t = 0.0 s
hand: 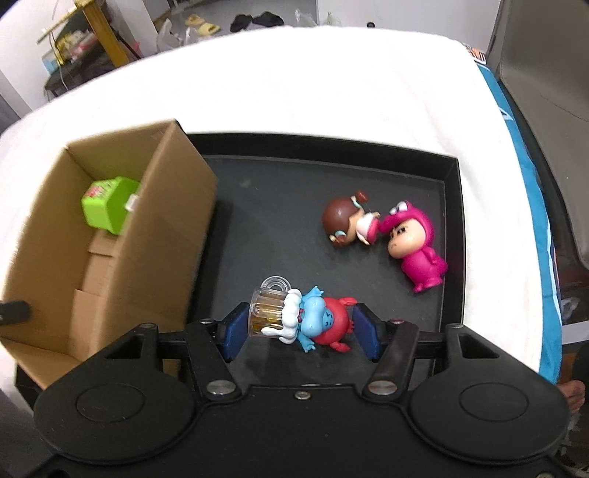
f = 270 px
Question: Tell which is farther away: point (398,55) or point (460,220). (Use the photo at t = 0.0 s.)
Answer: Point (398,55).

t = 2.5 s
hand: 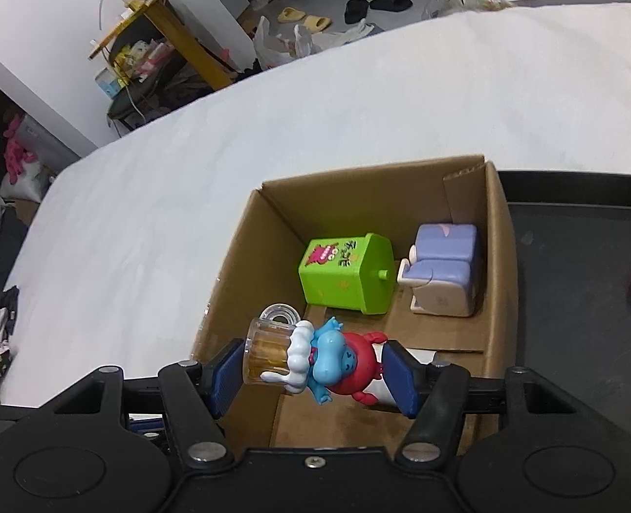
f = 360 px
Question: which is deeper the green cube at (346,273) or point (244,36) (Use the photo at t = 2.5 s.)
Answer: Point (244,36).

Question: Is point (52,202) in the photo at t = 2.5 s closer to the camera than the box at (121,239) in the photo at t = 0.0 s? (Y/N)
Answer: N.

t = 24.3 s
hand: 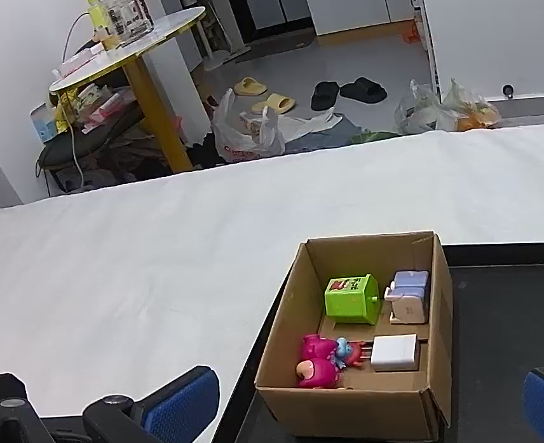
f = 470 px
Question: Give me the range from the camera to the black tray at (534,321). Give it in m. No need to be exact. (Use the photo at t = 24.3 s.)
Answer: Around 0.44 meters.

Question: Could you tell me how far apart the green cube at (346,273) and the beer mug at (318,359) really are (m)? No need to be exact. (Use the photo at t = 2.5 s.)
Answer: Around 0.10 meters.

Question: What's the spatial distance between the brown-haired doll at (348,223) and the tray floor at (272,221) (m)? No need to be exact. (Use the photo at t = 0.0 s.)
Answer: Around 0.07 meters.

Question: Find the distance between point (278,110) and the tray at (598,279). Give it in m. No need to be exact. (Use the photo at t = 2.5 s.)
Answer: Around 0.45 meters.

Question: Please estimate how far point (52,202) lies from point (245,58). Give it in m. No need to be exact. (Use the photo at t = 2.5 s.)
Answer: Around 1.18 meters.

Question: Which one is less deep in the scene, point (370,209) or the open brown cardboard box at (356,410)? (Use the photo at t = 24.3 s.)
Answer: The open brown cardboard box at (356,410).

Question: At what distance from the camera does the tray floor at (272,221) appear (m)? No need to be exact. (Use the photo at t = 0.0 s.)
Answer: Around 0.23 meters.

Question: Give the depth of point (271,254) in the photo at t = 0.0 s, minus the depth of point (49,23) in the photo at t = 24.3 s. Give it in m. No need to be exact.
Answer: -1.60 meters.

